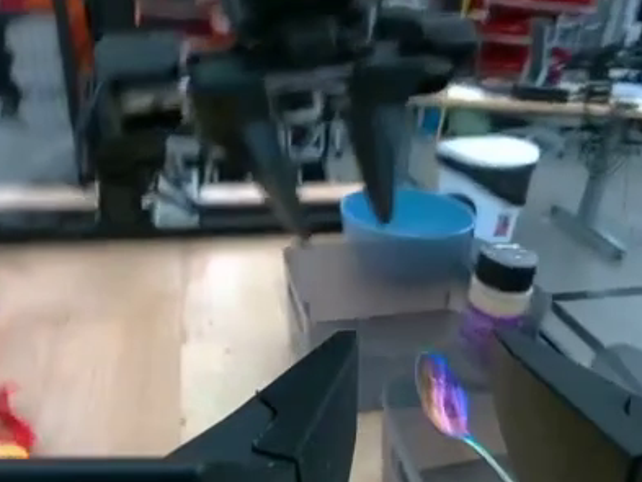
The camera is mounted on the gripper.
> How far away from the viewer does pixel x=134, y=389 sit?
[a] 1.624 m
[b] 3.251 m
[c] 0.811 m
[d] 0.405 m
d
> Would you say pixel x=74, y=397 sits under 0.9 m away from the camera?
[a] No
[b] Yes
b
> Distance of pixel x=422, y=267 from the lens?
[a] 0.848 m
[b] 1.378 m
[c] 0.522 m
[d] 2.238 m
c
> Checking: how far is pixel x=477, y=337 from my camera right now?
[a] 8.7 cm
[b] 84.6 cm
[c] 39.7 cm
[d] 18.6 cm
c
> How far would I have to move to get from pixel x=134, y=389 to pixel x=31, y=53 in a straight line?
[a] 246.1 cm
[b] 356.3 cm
a
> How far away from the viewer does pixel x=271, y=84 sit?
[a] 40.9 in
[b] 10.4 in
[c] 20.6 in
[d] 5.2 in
b
